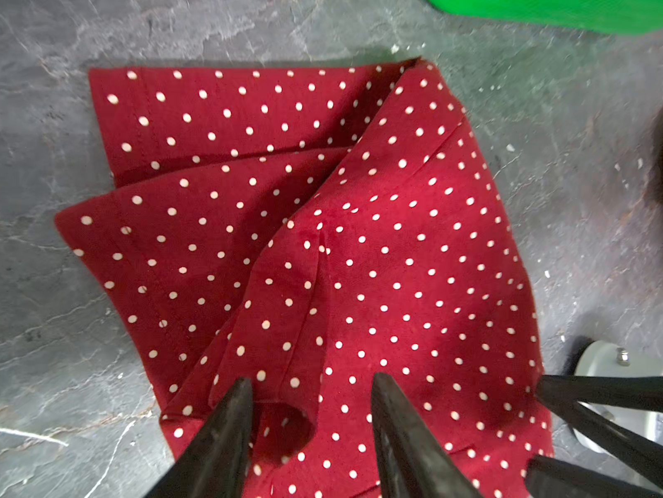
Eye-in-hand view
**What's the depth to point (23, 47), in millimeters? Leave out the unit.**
102

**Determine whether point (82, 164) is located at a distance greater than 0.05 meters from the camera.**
yes

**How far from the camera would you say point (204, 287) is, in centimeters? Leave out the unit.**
12.0

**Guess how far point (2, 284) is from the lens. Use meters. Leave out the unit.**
0.102

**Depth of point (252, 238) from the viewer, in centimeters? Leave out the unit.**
12.6

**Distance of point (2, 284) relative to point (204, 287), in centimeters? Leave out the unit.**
7.6

